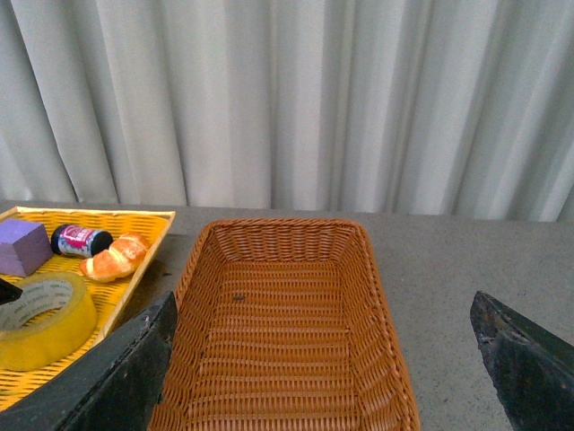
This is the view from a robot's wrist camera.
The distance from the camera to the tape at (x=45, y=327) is 38.1 cm.
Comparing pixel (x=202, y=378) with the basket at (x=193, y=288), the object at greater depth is the basket at (x=193, y=288).
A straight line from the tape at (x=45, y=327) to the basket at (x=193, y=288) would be 15.9 cm long.
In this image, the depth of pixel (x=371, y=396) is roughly 34.2 cm.
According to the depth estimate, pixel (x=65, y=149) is 66.3 cm from the camera.
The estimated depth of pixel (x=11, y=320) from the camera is 42.2 cm.
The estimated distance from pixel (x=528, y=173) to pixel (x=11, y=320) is 85.8 cm.
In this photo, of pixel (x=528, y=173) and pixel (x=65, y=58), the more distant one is pixel (x=528, y=173).
